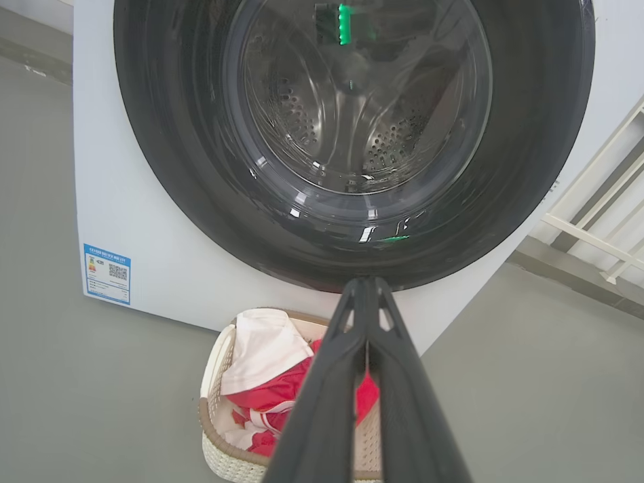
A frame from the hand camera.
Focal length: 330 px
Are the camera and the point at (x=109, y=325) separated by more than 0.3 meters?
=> yes
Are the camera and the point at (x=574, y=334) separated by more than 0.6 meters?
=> yes
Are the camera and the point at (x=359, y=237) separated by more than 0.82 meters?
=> no
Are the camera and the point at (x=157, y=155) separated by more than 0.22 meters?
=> yes
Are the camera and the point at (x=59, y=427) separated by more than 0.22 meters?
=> yes
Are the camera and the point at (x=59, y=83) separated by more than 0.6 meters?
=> yes
